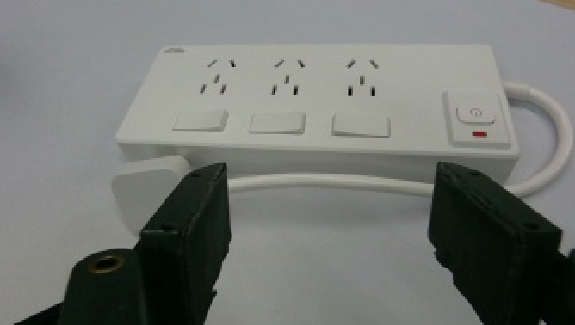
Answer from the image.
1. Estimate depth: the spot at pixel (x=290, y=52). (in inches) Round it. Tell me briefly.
9 in from the camera.
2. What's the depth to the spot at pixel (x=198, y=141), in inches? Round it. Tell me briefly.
Estimated at 8 in.
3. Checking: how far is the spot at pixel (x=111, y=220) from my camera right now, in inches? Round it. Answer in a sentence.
I'd say 8 in.
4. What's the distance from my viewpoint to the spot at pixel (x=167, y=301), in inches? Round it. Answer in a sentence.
It's about 3 in away.
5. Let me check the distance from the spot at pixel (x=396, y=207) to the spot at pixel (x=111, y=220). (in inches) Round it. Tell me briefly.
Approximately 6 in.
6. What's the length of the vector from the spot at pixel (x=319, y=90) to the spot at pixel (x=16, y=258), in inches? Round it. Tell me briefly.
About 7 in.
